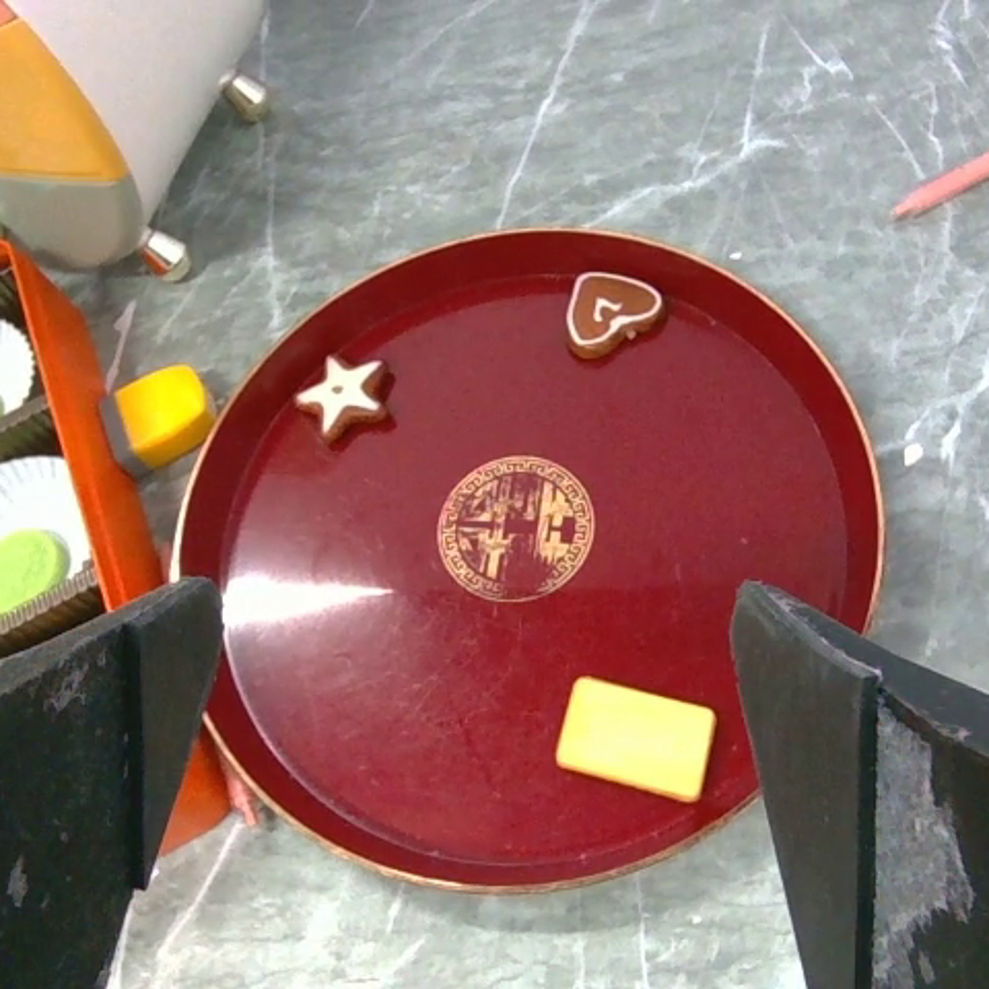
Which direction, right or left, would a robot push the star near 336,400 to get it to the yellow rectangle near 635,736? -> right
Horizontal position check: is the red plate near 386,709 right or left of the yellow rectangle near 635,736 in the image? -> left
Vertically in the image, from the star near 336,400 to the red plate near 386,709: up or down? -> down
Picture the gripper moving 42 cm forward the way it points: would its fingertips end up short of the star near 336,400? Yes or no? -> no
